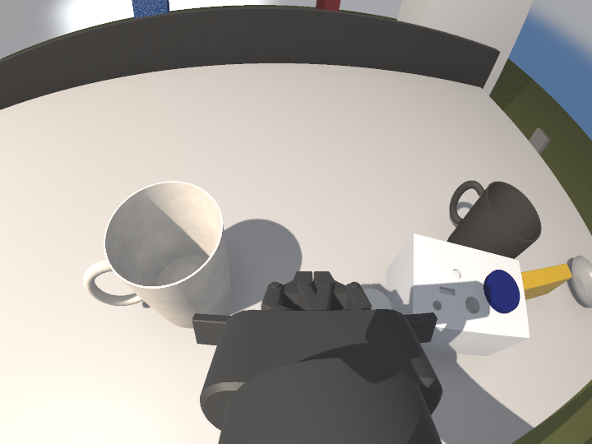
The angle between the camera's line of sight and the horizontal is 54 deg.
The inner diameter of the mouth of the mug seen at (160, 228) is 9 cm.
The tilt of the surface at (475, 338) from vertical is 0 deg.
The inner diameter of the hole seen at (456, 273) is 1 cm.
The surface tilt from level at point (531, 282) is 2 deg.
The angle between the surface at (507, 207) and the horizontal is 89 deg.
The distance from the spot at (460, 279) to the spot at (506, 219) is 15 cm.
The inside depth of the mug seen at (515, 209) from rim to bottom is 10 cm.
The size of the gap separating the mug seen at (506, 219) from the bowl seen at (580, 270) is 16 cm.
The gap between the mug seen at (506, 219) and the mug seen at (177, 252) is 26 cm.
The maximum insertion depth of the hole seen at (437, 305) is 1 cm.
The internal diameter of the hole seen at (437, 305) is 1 cm.
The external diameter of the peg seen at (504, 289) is 4 cm.
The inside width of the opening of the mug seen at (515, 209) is 8 cm.
